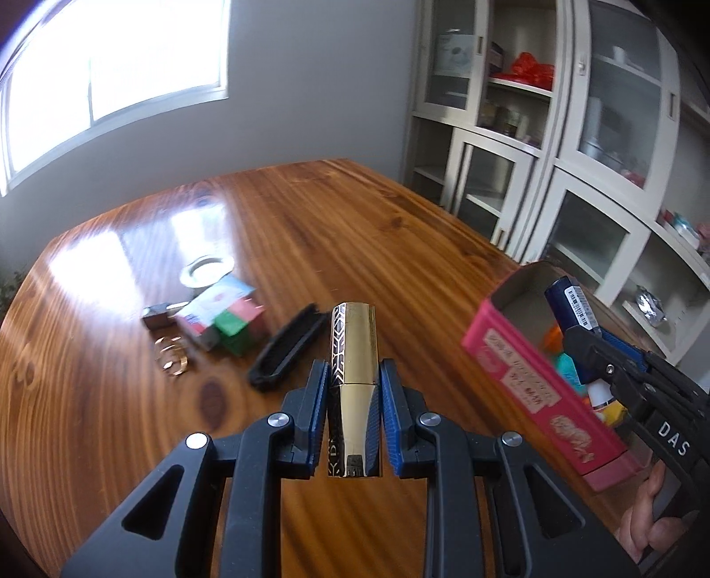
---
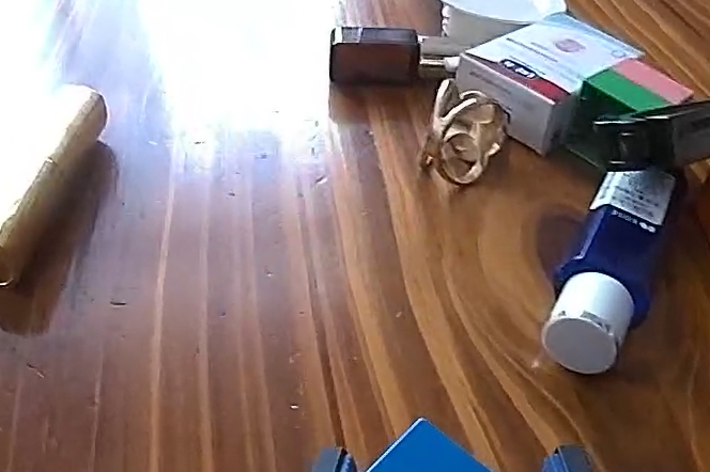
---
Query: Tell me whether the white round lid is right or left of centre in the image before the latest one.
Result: left
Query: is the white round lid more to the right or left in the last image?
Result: right
